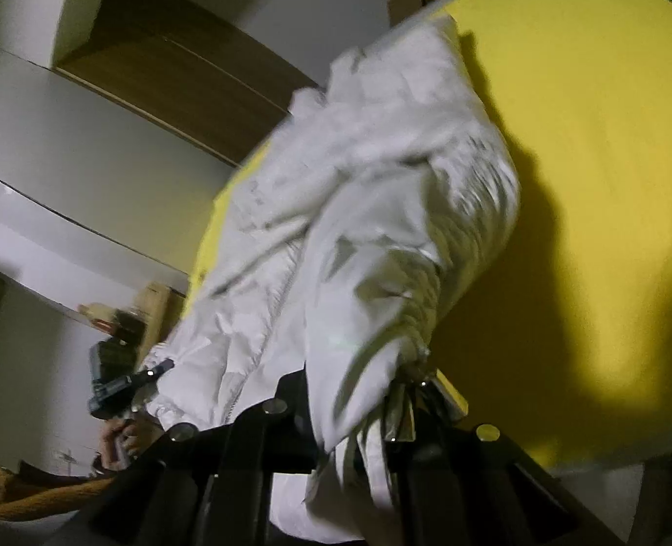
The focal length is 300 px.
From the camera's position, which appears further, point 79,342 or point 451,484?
point 79,342

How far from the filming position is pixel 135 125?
90.7cm

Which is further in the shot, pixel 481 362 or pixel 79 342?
pixel 79 342

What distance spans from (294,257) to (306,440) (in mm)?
235

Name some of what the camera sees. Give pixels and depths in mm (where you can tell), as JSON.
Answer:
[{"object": "wooden door", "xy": [180, 62], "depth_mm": 1135}, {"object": "yellow table cover", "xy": [605, 145]}]

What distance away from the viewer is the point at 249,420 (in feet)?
0.267

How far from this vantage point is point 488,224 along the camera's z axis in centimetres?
15.5

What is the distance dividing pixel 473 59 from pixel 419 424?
409 mm

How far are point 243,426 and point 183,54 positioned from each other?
1.820 meters

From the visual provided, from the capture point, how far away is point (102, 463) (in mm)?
294

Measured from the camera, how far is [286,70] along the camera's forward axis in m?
1.743

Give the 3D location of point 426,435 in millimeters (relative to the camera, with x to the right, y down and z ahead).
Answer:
(26, 46, 74)

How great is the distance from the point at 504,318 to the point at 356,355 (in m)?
0.125

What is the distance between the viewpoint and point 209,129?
116.5 cm

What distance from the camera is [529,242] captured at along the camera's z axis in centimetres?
17.1

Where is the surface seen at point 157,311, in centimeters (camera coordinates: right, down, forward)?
(-67.8, 14.3, 100.2)

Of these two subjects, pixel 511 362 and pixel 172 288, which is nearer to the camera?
pixel 511 362

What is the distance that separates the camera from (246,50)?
4.990 ft
